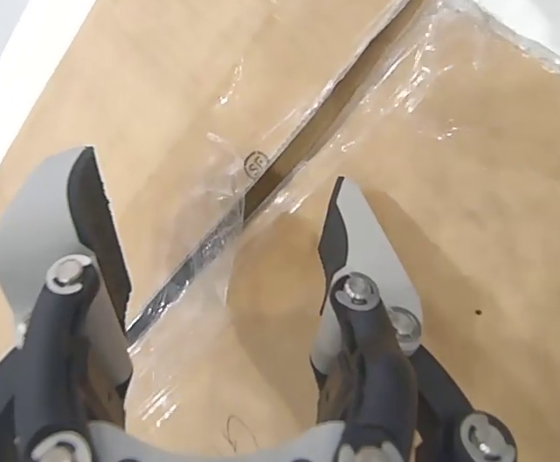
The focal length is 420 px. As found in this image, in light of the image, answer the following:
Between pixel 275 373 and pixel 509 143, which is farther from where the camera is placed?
pixel 275 373

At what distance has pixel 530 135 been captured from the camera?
11.2 cm

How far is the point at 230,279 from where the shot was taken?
148mm

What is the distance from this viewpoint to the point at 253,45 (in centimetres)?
14.1

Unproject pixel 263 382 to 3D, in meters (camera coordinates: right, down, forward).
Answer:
(-0.006, 0.050, 0.145)

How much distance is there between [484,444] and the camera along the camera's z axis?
0.082m

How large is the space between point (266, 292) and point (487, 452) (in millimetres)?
77

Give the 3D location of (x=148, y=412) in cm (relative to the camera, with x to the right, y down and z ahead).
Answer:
(-5.1, 7.1, 16.4)

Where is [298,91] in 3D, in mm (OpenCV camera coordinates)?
(6, -46, 136)

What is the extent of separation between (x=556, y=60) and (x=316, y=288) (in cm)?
8.9

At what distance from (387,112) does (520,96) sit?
0.033 meters

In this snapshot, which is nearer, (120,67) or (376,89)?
(376,89)

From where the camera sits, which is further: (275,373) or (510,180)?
(275,373)

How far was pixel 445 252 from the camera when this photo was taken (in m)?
0.121

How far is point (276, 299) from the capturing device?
0.465 feet

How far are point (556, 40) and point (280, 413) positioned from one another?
0.252 metres

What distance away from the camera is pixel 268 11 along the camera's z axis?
139 mm

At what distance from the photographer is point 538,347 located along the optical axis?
11.3 centimetres

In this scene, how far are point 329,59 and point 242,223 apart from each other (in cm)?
6.1

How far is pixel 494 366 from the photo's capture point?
117 millimetres

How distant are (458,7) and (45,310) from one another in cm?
13.1
